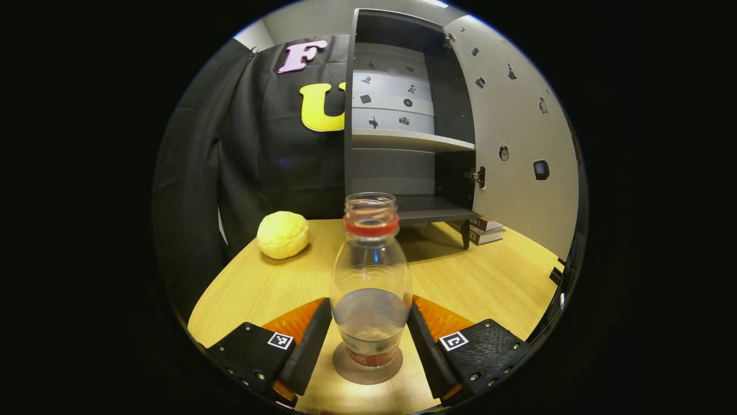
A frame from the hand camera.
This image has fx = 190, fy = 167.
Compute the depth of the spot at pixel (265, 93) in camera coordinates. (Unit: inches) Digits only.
26.1
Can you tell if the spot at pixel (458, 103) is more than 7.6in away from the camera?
Yes.
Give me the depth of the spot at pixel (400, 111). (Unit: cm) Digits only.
61.9
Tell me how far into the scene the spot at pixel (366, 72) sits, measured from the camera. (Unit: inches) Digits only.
21.6
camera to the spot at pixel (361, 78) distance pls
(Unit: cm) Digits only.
55.7
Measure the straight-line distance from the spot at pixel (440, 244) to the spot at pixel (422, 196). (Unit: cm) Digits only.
21.8
